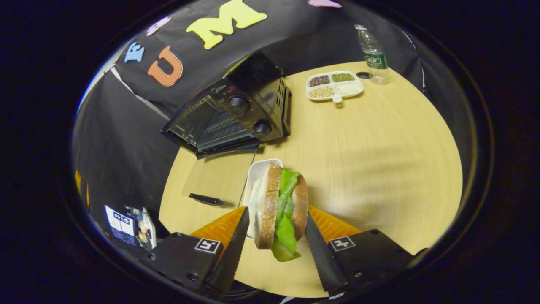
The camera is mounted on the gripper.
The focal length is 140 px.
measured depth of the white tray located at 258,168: 23.1 cm
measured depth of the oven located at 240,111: 20.5 cm
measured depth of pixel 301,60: 40.6 cm
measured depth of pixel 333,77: 28.9 cm
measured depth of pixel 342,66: 31.3 cm
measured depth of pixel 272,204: 10.7 cm
